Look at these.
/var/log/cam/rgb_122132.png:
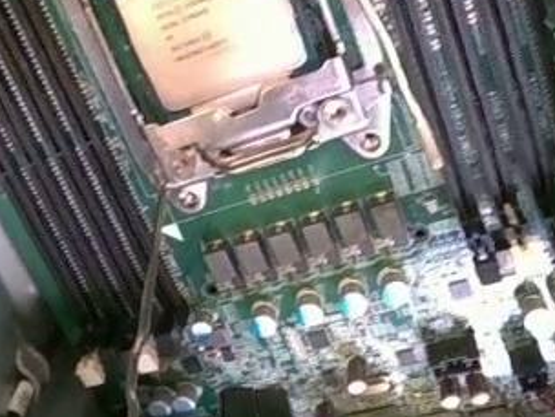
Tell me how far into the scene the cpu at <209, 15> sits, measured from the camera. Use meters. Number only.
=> 0.184
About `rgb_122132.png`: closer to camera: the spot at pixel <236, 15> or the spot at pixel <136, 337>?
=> spot at pixel <236, 15>
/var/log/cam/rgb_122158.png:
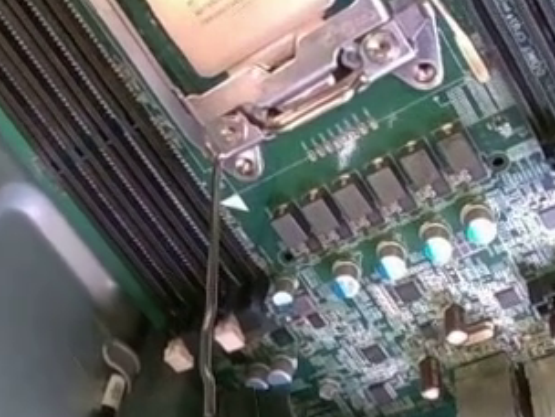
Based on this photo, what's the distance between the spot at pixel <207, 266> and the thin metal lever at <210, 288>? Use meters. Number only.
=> 0.007
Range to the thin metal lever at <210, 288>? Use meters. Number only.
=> 0.222
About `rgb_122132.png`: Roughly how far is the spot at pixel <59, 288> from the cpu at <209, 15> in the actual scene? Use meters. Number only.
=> 0.106
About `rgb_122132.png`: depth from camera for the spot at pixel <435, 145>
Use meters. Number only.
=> 0.202
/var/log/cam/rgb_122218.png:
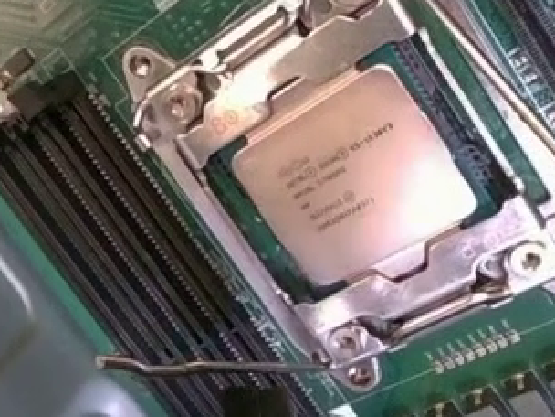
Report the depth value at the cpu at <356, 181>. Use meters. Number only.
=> 0.159
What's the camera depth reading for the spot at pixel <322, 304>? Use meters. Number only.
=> 0.173
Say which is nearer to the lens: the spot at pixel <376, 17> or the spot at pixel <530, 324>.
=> spot at pixel <376, 17>
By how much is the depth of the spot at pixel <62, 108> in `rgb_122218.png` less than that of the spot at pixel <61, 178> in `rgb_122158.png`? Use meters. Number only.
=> 0.047
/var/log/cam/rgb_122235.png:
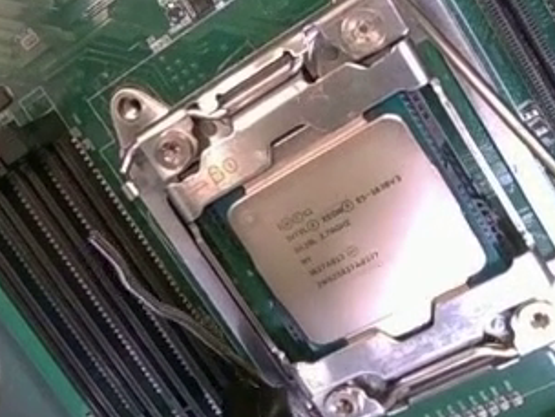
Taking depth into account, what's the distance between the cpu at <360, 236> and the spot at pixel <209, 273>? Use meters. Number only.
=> 0.036
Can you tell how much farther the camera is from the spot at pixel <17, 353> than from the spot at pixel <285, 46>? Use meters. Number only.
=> 0.036
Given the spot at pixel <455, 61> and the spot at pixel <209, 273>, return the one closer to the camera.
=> spot at pixel <455, 61>
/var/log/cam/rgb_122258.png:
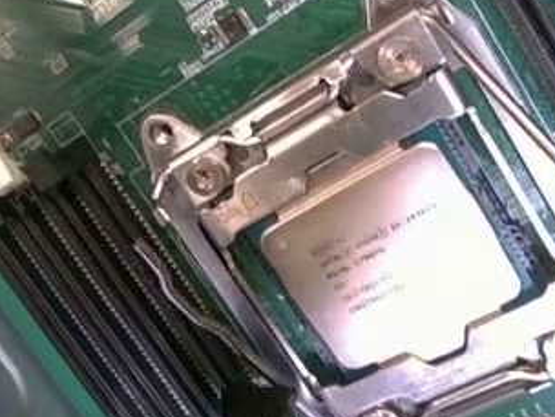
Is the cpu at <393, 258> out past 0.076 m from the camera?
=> yep
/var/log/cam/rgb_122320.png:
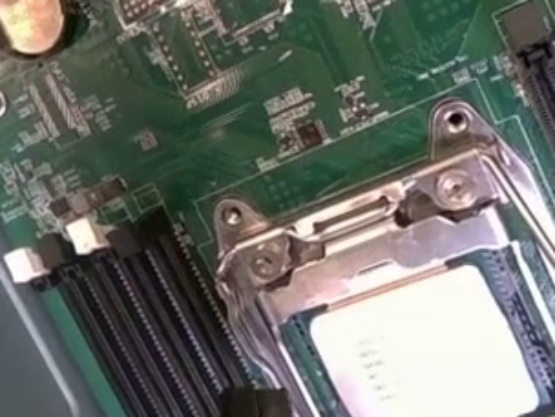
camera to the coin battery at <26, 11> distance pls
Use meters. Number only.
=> 0.167
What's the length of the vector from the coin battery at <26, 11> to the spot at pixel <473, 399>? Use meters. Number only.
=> 0.139
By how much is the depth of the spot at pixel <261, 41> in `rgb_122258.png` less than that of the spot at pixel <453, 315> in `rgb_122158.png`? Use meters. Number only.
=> 0.069
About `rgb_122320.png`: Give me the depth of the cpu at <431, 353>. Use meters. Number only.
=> 0.169
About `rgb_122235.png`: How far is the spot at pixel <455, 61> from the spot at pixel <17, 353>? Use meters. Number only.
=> 0.126
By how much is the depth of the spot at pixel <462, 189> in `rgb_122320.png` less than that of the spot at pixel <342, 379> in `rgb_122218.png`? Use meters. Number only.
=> 0.029
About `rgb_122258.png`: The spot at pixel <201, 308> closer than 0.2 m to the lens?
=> yep
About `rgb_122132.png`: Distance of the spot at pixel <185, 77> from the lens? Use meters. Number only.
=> 0.192
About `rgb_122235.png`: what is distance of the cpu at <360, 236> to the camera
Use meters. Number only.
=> 0.152
